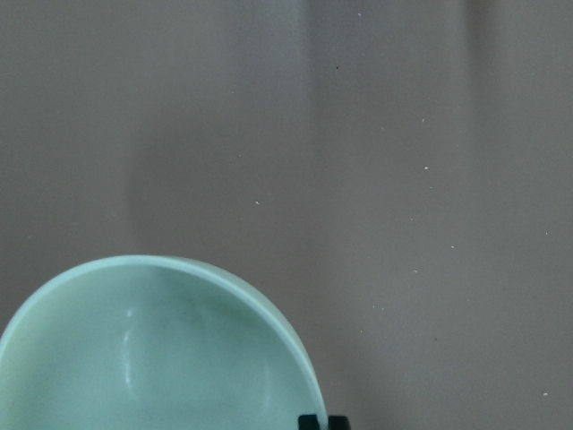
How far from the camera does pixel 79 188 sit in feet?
1.154

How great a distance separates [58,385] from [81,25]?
0.959 ft

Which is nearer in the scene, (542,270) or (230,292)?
(230,292)

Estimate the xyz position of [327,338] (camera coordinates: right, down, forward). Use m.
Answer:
(0.032, 0.100, 0.332)

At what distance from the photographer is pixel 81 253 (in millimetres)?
353

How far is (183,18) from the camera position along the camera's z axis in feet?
1.108

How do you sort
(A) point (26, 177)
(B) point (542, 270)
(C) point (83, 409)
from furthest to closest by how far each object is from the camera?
(A) point (26, 177) → (B) point (542, 270) → (C) point (83, 409)

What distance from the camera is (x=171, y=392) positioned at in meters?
0.205

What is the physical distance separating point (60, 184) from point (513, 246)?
372mm

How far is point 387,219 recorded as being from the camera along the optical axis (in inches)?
12.83

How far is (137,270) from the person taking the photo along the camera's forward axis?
0.197m

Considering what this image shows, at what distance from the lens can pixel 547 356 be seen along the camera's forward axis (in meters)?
0.316

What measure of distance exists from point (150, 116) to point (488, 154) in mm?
270

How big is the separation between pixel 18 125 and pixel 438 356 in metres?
0.399

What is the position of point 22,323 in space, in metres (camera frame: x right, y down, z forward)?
(-0.115, 0.048, 0.179)

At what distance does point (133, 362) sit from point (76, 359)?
0.085 ft

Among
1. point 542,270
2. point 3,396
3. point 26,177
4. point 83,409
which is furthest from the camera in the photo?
point 26,177

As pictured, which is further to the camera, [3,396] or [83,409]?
[83,409]

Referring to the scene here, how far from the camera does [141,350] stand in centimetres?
20.5

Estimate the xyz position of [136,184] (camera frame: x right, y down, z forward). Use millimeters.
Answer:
(-126, -24, 346)

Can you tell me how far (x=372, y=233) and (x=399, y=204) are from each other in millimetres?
31

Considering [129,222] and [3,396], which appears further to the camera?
[129,222]

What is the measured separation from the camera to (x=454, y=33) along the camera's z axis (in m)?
0.316
